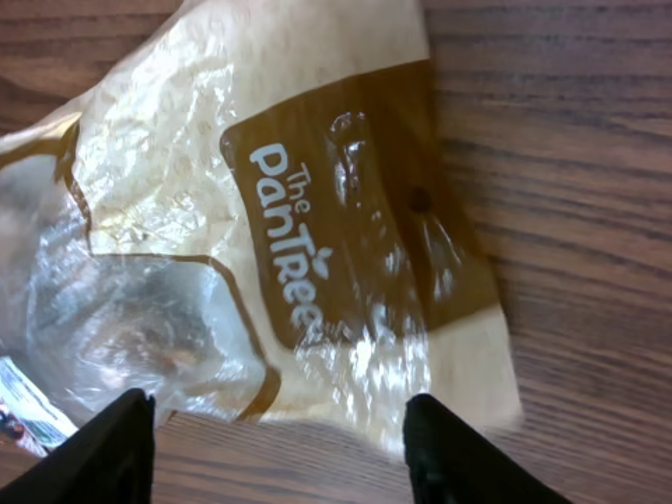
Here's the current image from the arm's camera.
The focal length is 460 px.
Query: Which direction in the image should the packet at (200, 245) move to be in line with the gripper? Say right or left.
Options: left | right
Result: right
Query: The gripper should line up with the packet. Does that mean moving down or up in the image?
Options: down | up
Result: up
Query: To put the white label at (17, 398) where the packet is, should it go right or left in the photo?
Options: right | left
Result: right
